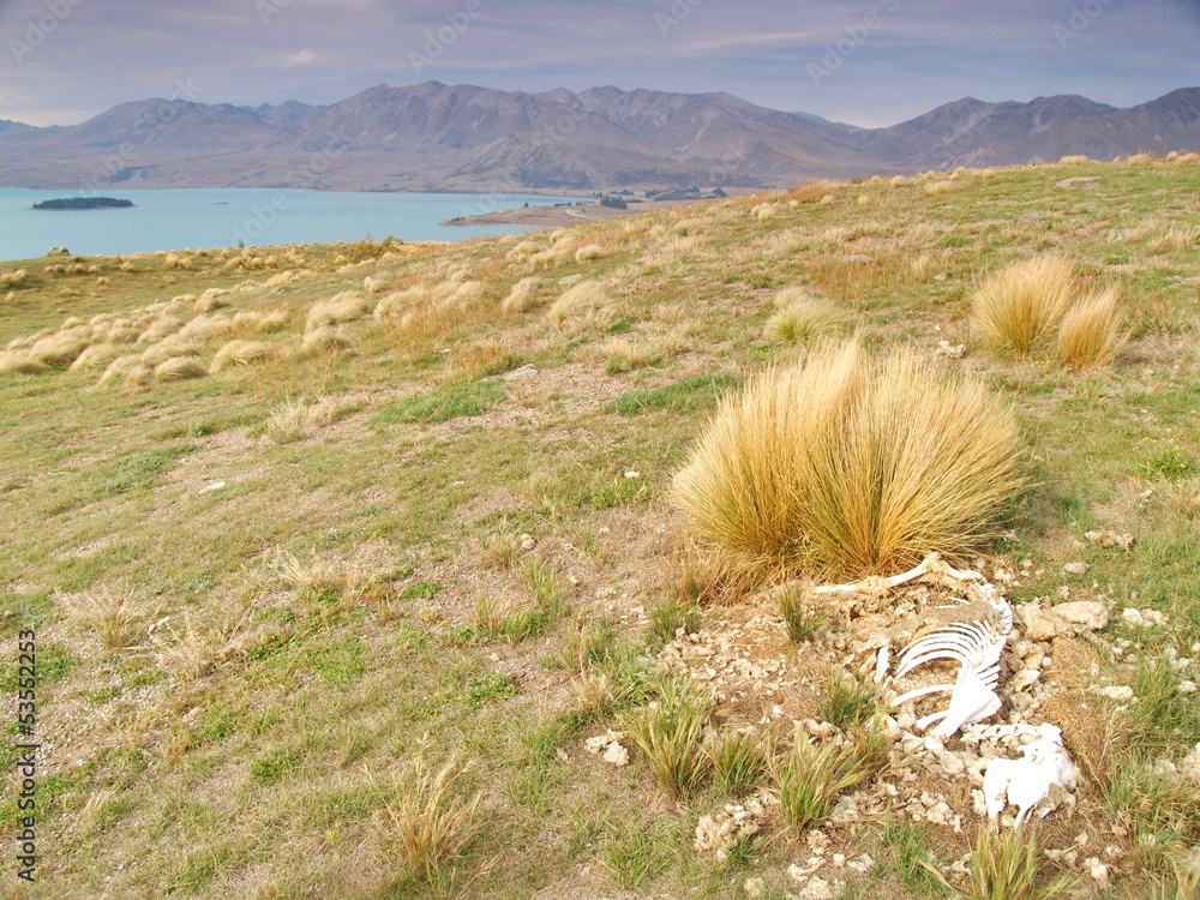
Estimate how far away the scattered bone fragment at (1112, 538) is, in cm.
343.1
